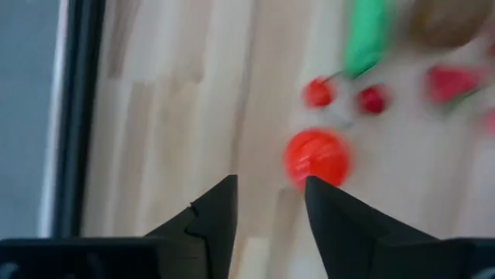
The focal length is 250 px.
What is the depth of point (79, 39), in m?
0.213
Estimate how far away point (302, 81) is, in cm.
22.5
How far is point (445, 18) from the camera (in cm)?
18.2
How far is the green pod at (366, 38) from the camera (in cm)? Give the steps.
Actual span ≈ 3.1 cm
Edge pixels: (348, 36), (388, 41)
Span in pixels = √((388 - 348)² + (41 - 36)²) = 40 px
Distance from the camera = focal length × actual span / span in pixels = 250 × 3.1 / 40 = 19.4 cm
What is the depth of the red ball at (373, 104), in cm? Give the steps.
Actual span ≈ 2.3 cm
Edge pixels: (370, 87), (376, 114)
Span in pixels = √((376 - 370)² + (114 - 87)²) = 28 px
Distance from the camera = focal length × actual span / span in pixels = 250 × 2.3 / 28 = 20.5 cm
